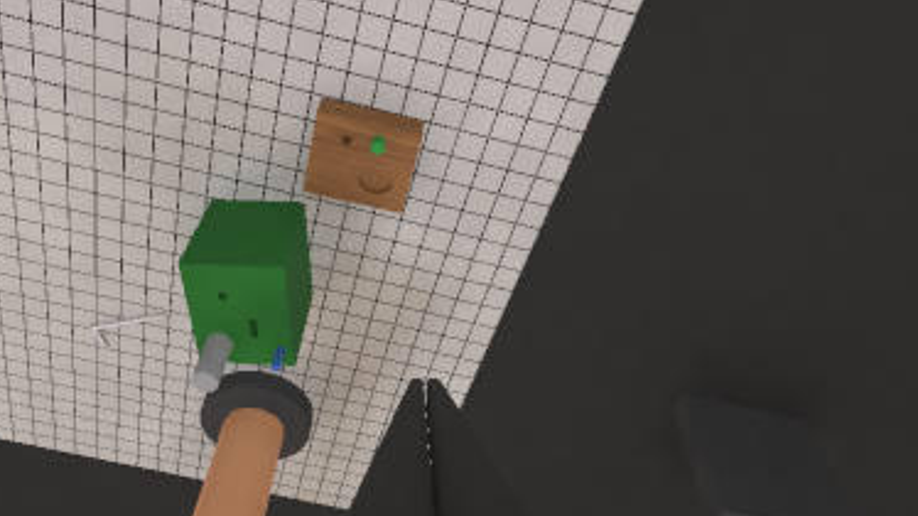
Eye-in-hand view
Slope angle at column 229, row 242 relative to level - 90°
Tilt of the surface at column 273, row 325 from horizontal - 0°
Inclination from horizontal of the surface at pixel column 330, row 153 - 1°
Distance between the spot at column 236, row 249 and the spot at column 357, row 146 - 94 millimetres
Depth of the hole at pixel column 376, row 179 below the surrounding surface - 5 millimetres
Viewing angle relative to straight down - 37°
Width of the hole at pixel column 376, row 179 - 21 millimetres
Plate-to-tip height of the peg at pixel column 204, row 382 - 33 millimetres
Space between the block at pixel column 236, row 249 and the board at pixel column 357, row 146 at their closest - 20 millimetres
